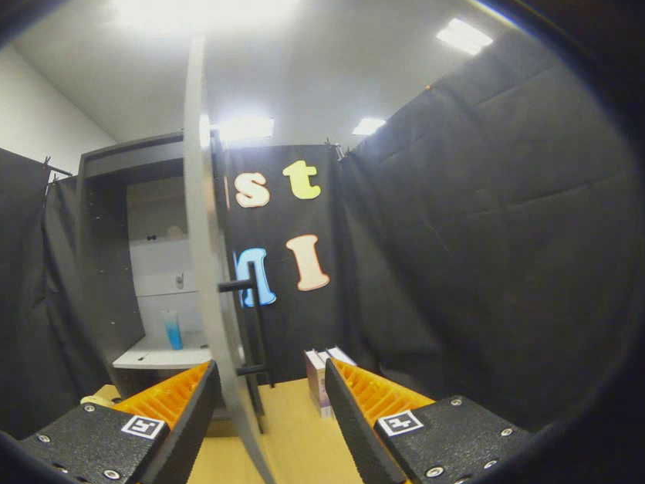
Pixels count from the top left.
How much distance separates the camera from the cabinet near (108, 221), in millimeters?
524 millimeters
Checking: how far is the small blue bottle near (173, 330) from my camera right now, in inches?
20.7 inches
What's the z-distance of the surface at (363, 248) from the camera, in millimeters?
1304 millimeters
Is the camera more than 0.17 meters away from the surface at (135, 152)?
Yes
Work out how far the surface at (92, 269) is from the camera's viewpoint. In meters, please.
0.419 meters
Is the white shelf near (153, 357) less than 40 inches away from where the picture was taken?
Yes
